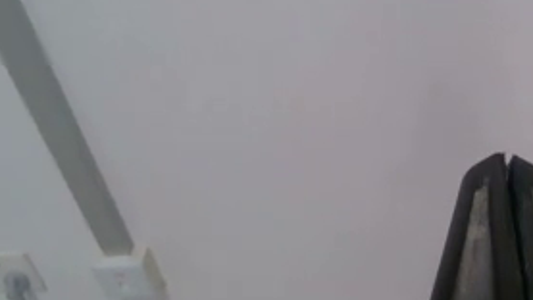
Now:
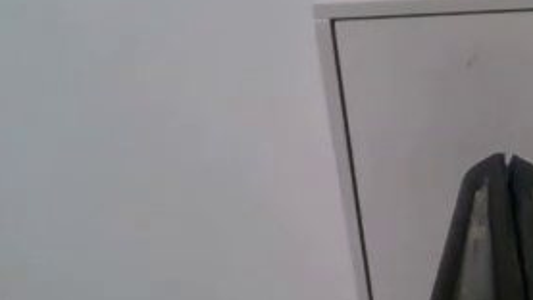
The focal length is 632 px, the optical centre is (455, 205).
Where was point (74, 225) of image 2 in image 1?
[259, 212]
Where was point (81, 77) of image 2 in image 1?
[297, 67]
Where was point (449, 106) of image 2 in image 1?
out of view
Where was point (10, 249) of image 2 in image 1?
[195, 234]
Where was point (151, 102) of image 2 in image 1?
[358, 92]
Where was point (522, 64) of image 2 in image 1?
out of view
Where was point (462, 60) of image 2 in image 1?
out of view
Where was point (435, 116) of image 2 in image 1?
out of view
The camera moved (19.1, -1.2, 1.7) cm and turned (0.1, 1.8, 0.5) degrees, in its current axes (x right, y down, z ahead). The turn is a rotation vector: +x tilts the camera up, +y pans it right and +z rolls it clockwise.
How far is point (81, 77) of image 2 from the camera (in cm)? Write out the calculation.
Same point in image 1: (297, 67)
Lens distortion: small
Corrected for the turn = (297, 67) rotated by (-0.1, -1.8, -0.5) degrees = (275, 68)
Shift in x = 275 - 81 = 194 px
Pixels from centre = 275 - 455 = -180 px
Depth = (focal length * move right - pixels from centre * move ahead) / shift = (632 * 19.1 - (-180) * 1.7) / 194 = (12071.2 - (-306)) / 194 = 12377.2 / 194 = 63.8 cm
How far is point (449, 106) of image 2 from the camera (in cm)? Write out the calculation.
Same point in image 1: out of view, so can't triangulate
Estimated depth ~ 37.9 cm
